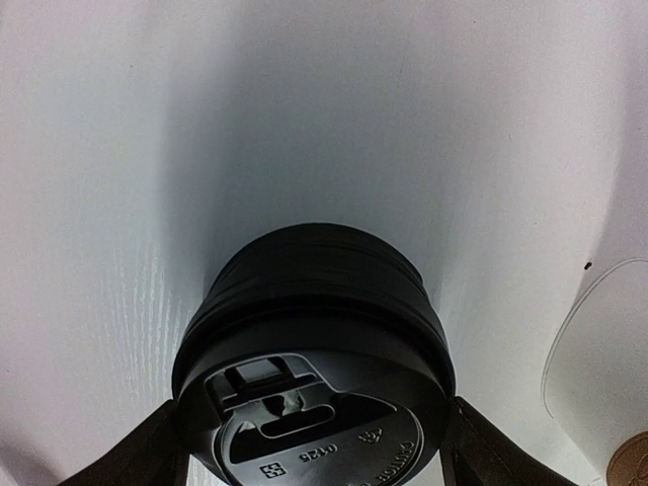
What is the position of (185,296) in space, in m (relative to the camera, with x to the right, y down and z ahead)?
(-0.051, 0.020, 0.128)

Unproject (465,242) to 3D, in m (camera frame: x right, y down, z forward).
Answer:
(0.057, -0.001, 0.126)

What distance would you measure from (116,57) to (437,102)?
121mm

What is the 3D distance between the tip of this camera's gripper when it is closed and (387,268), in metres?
0.052

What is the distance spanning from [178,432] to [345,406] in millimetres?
48

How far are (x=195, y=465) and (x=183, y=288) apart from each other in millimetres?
105

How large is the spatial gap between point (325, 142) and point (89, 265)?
10.7 cm

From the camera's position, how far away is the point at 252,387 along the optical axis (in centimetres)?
7.5

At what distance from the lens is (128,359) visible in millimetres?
135

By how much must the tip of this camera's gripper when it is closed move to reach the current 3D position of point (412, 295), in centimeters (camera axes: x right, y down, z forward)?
(2.9, -3.7, 0.7)

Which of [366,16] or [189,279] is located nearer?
[366,16]

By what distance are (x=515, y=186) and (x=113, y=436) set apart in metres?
0.229

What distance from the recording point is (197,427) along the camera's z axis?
0.079 m

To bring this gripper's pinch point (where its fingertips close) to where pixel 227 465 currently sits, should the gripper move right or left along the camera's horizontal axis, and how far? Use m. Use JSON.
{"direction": "left", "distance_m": 0.024}

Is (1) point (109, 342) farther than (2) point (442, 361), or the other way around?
(1) point (109, 342)

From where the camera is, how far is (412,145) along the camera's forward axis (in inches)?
4.58

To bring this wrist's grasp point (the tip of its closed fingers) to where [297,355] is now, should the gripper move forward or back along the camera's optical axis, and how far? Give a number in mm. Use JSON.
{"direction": "back", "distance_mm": 23}

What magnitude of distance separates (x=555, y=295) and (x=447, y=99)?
0.100 metres

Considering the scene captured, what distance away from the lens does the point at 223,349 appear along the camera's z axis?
75 millimetres

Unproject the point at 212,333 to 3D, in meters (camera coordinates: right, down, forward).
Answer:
(-0.026, 0.022, 0.082)

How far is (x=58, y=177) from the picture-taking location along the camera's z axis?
114mm

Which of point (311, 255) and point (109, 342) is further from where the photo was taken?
point (109, 342)

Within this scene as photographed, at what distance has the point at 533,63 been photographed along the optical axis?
0.108m

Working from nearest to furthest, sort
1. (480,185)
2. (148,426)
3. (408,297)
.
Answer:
(148,426)
(408,297)
(480,185)

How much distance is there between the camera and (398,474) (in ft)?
0.287

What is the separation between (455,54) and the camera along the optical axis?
10.8 centimetres

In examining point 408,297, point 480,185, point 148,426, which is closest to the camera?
point 148,426
